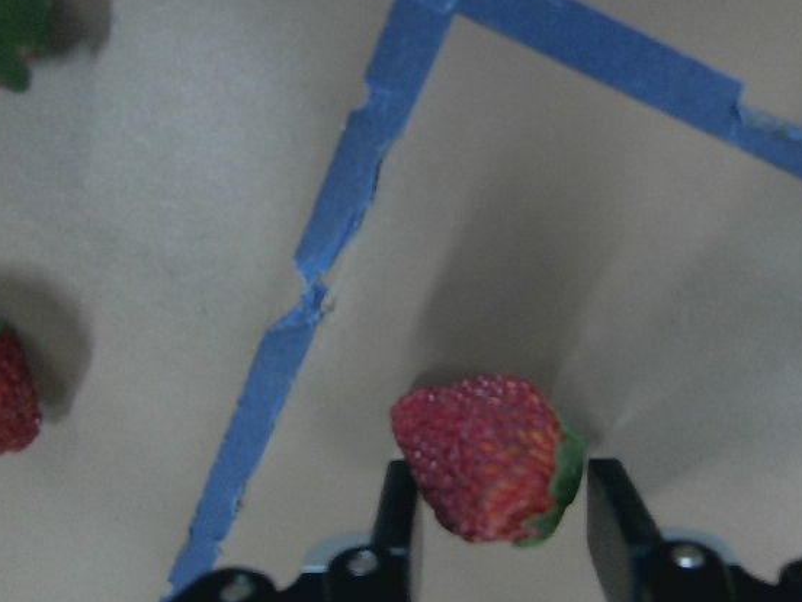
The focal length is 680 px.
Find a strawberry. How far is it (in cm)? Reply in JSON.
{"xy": [490, 452], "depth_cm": 12.0}
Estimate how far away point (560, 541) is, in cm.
16.5
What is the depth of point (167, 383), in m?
0.149
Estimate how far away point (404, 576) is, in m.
0.115
